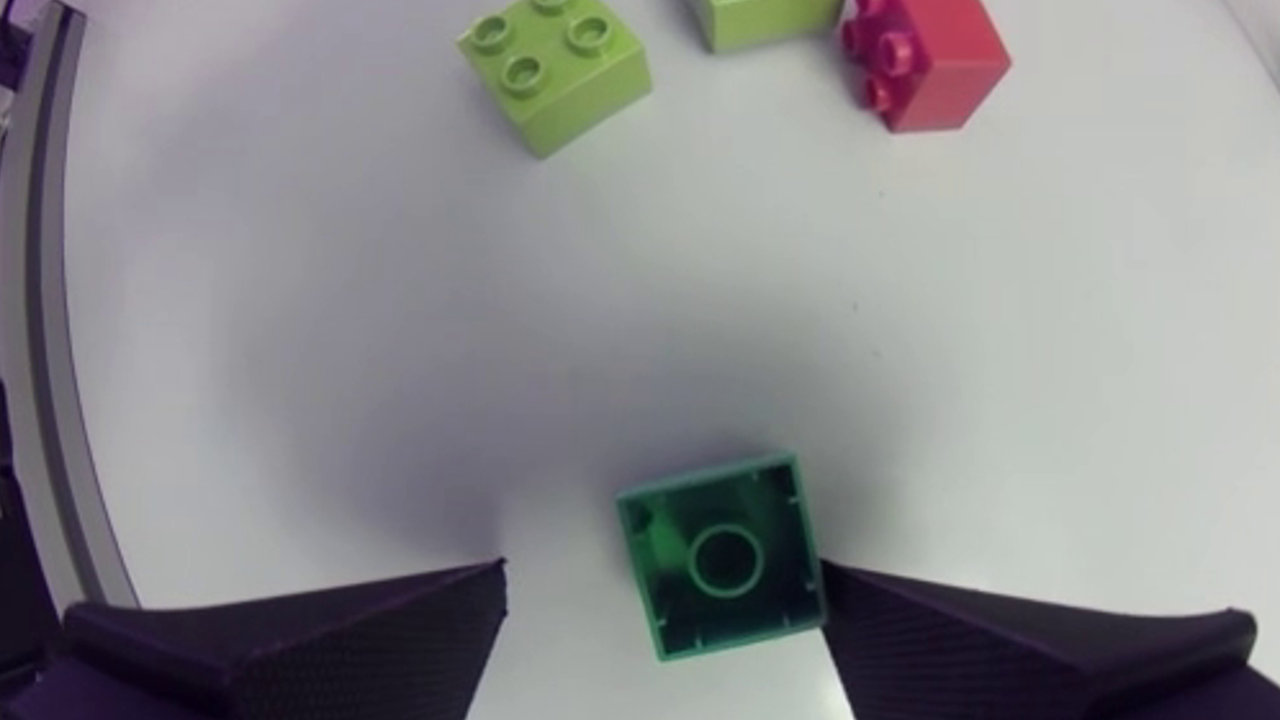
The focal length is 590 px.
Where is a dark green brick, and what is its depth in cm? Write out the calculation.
Position in the image: (723, 556)
Edge pixels: (704, 476), (744, 643)
Size in pixels = √((744 - 704)² + (643 - 476)²) = 172 px
Real size ≈ 3.2 cm
Depth = focal length · real size / size in pixels = 590 · 3.2 / 172 = 11.0 cm
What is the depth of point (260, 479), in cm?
13.0
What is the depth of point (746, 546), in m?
0.10
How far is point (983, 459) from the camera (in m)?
0.12
